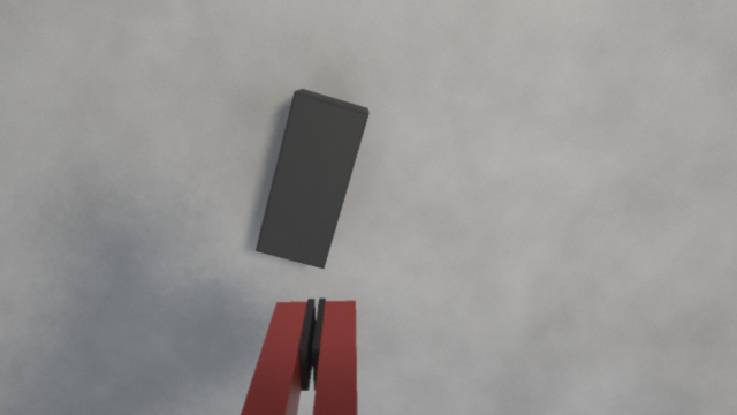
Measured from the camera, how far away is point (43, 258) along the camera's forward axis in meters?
0.26

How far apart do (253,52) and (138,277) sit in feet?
0.46

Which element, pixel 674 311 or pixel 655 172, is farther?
pixel 674 311

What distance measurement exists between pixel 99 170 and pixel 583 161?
258 mm

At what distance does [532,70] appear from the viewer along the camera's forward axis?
23.7 centimetres

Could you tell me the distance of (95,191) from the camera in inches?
9.82

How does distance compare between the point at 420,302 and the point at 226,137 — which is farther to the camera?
the point at 420,302

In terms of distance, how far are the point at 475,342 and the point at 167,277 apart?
18.4 cm

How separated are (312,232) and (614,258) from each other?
0.17 metres

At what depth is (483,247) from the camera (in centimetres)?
26.3

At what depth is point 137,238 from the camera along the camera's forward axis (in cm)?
25.7

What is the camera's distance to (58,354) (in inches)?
10.88

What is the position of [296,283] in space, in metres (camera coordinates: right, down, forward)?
(-0.041, 0.043, 0.267)

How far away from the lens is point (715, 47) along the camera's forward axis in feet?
0.77

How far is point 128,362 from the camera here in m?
0.28

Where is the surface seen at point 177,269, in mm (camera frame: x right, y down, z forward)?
(-108, 35, 263)

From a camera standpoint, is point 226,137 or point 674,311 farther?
point 674,311

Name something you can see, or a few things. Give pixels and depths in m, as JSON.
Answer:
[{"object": "block", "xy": [311, 178], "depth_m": 0.215}]
